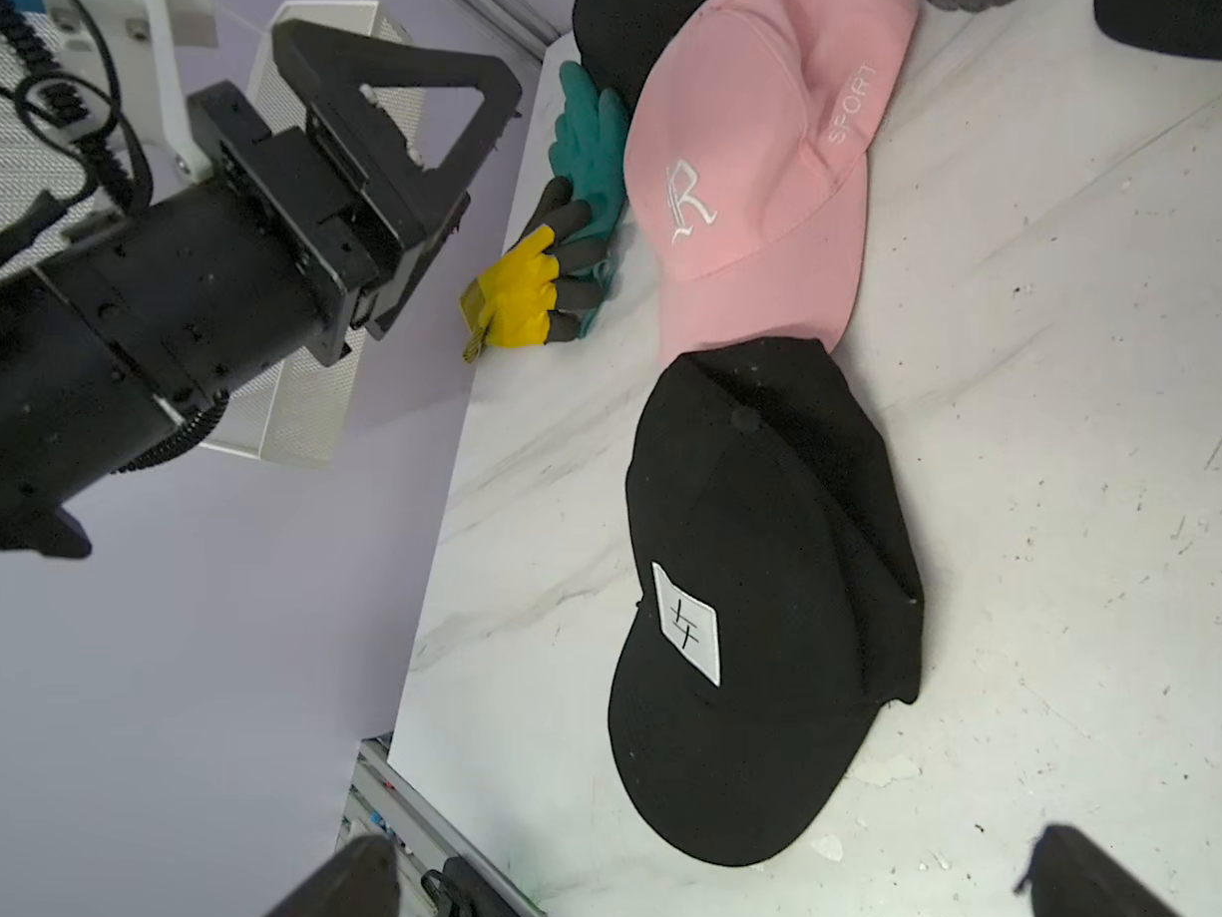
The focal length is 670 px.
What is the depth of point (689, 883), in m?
0.380
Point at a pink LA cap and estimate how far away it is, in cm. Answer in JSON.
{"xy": [773, 80], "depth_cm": 38.2}
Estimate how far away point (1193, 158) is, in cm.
28.4
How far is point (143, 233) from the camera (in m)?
0.218
